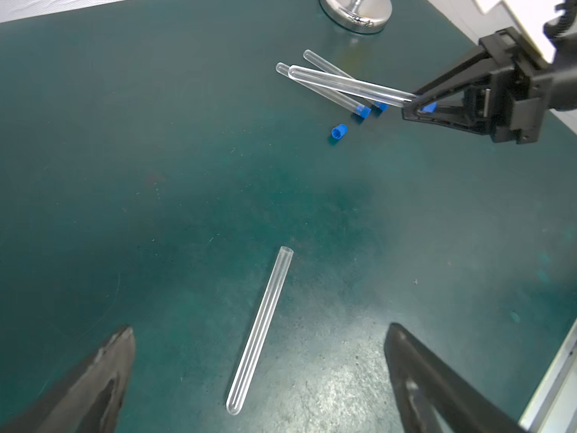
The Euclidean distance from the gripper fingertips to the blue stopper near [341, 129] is 33 centimeters.
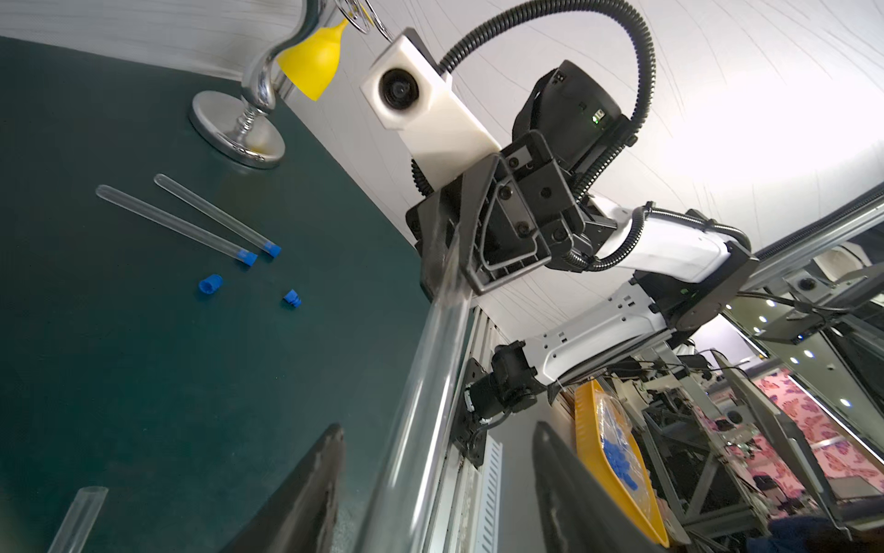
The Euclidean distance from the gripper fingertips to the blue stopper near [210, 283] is 36 centimeters.
